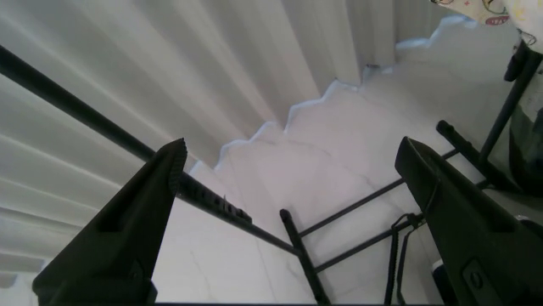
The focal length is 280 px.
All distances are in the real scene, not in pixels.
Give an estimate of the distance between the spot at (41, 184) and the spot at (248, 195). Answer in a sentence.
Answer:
Taking depth into account, the spot at (41, 184) and the spot at (248, 195) are 84.5 cm apart.
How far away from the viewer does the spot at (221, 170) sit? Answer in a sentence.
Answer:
Along the camera's viewing axis, the spot at (221, 170) is 141.4 cm out.
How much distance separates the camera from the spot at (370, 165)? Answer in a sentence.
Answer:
The camera sees the spot at (370, 165) at a depth of 113.3 cm.
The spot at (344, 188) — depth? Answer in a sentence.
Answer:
By my estimate, the spot at (344, 188) is 113.0 cm from the camera.
